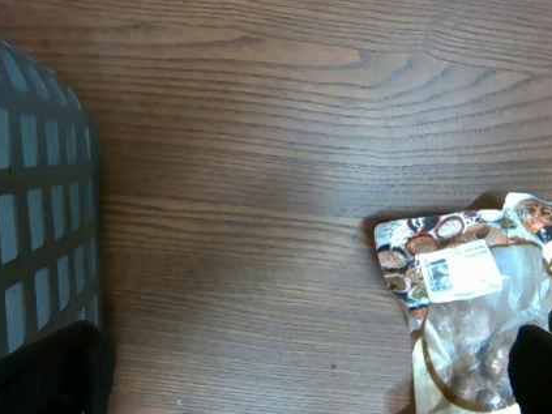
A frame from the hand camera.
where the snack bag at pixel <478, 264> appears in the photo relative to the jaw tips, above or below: above
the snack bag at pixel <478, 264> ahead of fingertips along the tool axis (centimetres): 16.6
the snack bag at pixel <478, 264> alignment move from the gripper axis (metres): right 0.115, down 0.098
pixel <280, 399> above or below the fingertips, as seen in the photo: below
